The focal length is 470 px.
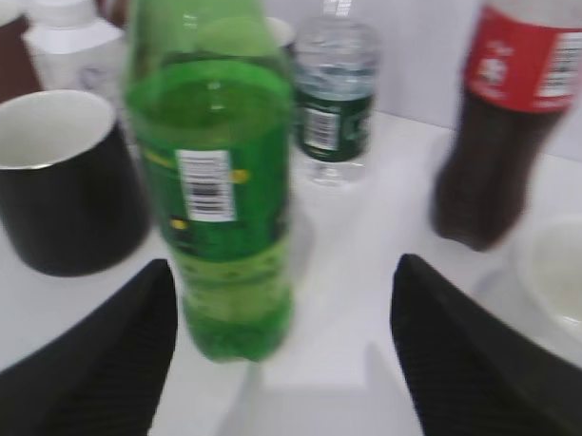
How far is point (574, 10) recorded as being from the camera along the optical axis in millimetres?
204

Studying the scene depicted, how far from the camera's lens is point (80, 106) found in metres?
0.285

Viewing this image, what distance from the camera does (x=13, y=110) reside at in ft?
0.904

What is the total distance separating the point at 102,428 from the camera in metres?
0.078

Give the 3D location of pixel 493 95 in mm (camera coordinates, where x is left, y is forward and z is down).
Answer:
(-103, 236, -62)

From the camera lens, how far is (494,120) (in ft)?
0.801

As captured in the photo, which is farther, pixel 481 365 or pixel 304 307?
pixel 304 307

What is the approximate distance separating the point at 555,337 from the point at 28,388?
172 mm

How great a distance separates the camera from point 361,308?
27.1cm

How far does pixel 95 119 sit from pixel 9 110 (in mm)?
47

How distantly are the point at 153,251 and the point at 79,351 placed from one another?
0.748ft

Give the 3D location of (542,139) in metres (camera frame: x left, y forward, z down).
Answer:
(-0.134, 0.248, -0.042)

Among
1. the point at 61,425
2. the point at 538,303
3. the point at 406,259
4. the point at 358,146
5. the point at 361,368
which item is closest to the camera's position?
the point at 61,425

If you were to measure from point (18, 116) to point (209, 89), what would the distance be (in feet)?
0.621

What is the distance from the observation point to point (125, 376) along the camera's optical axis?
8.9 centimetres

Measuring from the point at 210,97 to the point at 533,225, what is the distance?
0.854 feet

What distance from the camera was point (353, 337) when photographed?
0.847ft

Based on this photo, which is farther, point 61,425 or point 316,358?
point 316,358

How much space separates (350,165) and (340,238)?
6.2 cm

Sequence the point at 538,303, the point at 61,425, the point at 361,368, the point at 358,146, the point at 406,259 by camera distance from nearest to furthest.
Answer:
the point at 61,425 < the point at 406,259 < the point at 538,303 < the point at 361,368 < the point at 358,146

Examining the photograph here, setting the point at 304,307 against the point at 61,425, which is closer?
the point at 61,425

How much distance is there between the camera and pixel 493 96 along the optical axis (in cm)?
23.7

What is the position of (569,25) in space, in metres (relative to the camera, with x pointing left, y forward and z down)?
(-0.124, 0.205, -0.086)
